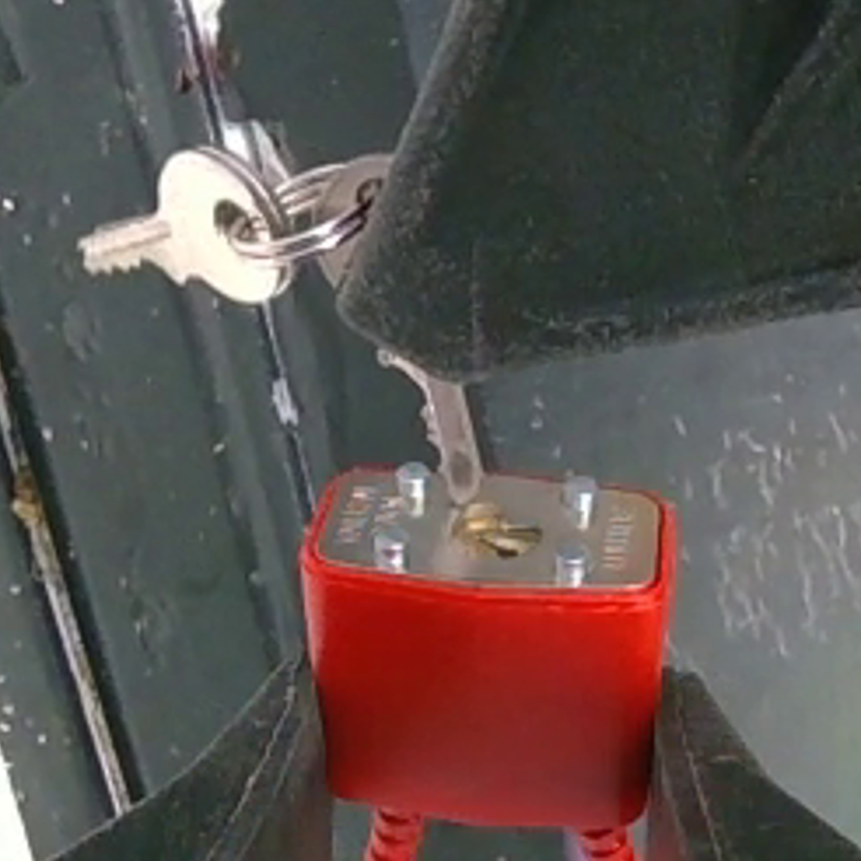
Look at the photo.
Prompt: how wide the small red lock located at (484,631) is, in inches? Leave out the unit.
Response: 1.2

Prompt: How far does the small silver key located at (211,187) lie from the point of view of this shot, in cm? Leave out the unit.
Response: 11.7

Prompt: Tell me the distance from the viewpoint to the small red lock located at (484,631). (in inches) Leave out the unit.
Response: 4.8

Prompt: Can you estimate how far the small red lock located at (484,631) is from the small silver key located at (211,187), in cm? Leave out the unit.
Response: 4.5

